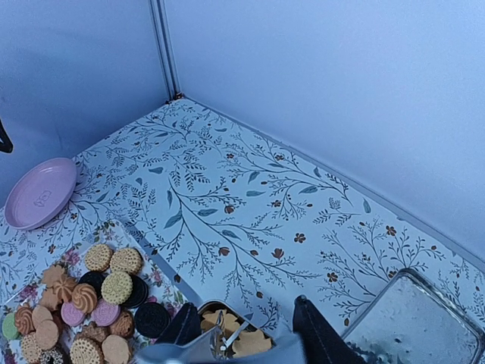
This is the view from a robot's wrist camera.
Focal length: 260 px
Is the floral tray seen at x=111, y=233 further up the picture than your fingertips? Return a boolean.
True.

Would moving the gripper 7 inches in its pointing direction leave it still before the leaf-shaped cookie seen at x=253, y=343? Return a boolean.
False

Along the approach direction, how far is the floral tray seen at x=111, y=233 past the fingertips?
24.0 centimetres.

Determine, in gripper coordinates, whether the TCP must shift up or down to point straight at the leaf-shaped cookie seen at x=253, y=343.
Down.

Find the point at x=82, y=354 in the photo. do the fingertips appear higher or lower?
Higher.

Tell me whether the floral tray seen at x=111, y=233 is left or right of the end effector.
Left.

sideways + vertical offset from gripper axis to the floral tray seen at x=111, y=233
Left by 21.1 centimetres, down by 14.7 centimetres.

